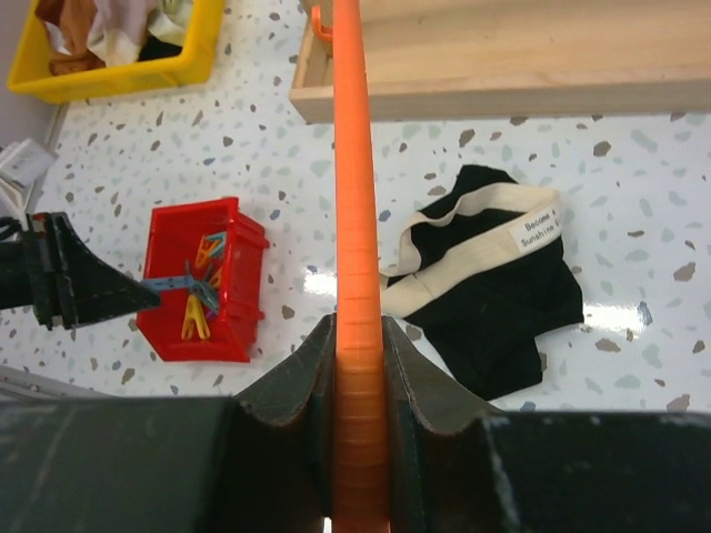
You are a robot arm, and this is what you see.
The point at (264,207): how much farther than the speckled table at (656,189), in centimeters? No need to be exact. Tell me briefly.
By about 14 centimetres.
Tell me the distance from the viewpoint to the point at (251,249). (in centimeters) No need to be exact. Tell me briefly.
52 centimetres from the camera.
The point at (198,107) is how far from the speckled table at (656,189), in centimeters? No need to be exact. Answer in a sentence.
I get 60 centimetres.
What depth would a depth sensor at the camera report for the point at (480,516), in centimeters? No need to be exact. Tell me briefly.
About 4 centimetres.
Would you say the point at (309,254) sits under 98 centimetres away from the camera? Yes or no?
yes
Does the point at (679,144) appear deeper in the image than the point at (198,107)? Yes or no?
no
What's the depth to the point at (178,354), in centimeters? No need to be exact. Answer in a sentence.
It's about 51 centimetres away.
